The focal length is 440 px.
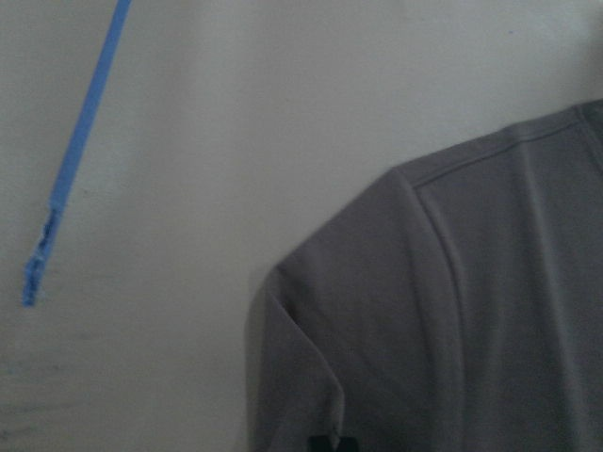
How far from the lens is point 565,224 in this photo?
0.250 m

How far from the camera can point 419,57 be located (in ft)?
0.994

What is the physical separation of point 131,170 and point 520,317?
0.227 metres

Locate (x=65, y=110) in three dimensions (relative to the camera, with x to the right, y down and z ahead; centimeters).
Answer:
(-14.6, -7.3, 26.9)

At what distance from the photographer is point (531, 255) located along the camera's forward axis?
0.790 ft

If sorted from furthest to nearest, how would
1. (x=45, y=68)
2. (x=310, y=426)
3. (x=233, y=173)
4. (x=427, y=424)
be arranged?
(x=45, y=68) → (x=233, y=173) → (x=427, y=424) → (x=310, y=426)

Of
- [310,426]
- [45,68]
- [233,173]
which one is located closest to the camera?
[310,426]

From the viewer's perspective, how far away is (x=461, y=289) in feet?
0.756

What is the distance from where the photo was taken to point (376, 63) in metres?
0.298

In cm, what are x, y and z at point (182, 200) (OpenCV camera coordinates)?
(-6.7, -1.6, 24.6)

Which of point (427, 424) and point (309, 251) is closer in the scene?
point (427, 424)

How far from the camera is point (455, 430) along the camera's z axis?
20.1cm

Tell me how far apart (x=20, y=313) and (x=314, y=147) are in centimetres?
18.0

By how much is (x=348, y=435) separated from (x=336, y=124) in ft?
0.578

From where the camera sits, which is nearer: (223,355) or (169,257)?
(223,355)

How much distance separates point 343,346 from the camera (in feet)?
0.707

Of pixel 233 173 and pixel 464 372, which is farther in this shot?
pixel 233 173

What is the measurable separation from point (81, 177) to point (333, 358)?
172mm

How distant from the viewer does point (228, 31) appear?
30.5cm

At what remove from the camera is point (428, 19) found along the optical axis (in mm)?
320

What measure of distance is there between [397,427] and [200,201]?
15.4 centimetres

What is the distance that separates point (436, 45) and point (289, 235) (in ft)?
0.594

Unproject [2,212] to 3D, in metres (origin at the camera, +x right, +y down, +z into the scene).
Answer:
(-0.164, -0.009, 0.238)
